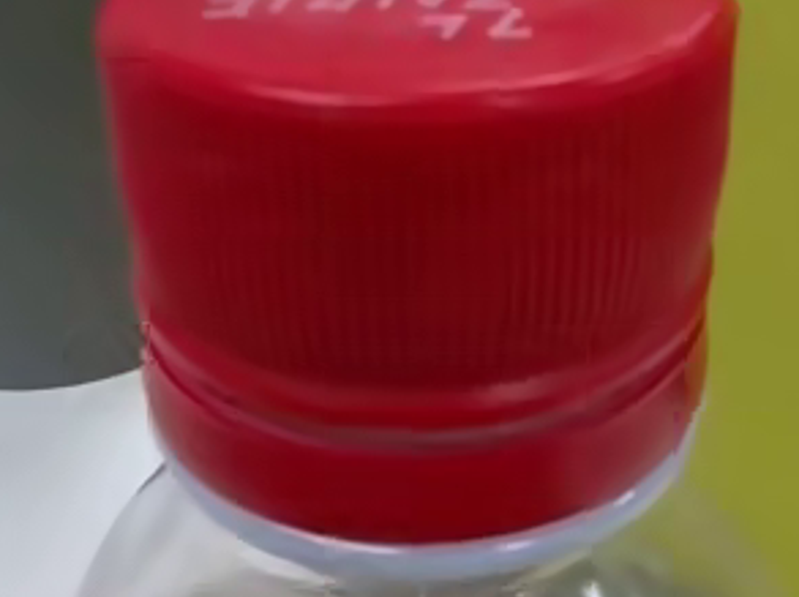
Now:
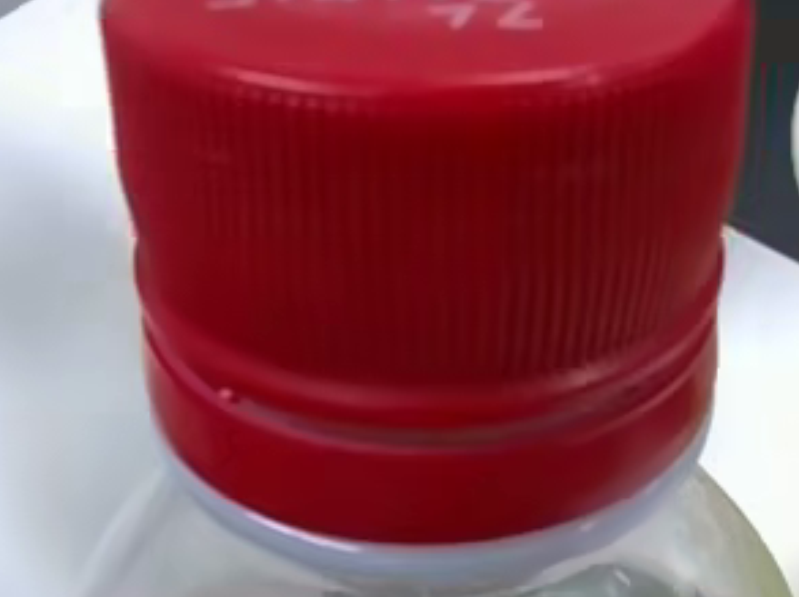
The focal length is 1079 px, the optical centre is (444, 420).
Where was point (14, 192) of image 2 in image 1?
out of view
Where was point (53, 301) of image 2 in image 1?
out of view
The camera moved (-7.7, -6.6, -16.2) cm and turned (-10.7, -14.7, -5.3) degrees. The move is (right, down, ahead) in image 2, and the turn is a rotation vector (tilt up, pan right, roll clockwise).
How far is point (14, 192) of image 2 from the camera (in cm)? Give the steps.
Match in image 1: out of view, so can't triangulate
Estimated depth: about 74.0 cm
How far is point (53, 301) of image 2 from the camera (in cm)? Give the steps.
Match in image 1: out of view, so can't triangulate
Estimated depth: about 65.8 cm
